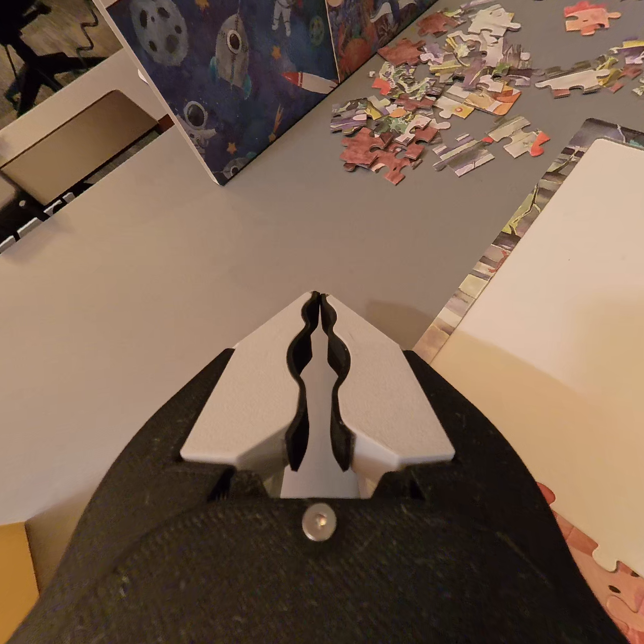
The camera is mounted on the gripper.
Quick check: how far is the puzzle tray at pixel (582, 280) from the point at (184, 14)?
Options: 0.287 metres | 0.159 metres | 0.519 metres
0.287 metres
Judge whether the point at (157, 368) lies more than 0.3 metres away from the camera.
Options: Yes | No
No
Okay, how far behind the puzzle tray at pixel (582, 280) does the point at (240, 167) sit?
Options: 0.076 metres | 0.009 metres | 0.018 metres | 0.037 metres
0.076 metres
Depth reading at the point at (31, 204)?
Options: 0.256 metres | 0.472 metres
0.256 metres
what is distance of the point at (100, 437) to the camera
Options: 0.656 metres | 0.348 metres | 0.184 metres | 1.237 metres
0.184 metres
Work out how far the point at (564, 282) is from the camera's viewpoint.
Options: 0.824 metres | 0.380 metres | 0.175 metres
0.175 metres
